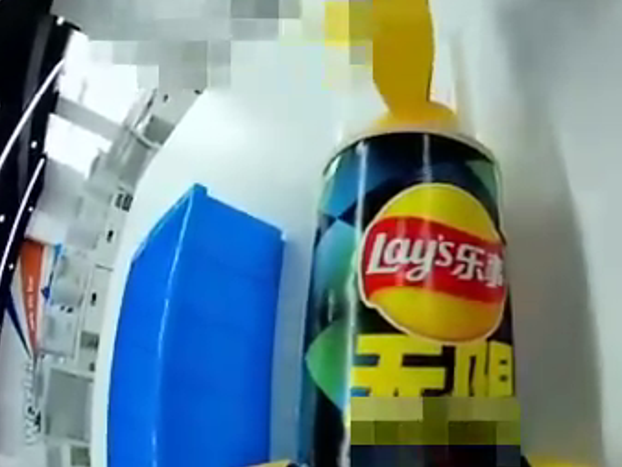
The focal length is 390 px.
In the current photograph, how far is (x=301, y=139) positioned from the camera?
1.033ft

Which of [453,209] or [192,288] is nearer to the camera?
[453,209]

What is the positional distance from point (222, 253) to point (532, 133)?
17.7 cm

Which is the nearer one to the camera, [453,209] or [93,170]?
[453,209]

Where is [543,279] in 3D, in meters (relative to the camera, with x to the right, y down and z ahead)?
(0.083, 0.015, 0.121)

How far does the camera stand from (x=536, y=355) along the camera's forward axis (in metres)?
0.112

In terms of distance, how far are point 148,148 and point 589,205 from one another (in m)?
2.929

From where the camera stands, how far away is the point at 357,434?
3.17 inches

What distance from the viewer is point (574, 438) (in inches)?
3.53

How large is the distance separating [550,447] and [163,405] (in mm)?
171

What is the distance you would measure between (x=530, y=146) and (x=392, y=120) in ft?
0.235

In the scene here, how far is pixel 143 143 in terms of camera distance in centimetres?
260.7

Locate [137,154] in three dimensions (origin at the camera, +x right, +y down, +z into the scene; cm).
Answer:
(-127.9, -58.5, 259.0)

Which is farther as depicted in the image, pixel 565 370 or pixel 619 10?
pixel 619 10

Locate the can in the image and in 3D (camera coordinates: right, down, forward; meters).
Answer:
[414, 288], at (0.025, 0.013, 0.092)

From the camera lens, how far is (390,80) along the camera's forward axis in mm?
122

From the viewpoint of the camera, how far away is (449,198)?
100mm

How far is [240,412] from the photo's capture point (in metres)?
0.201
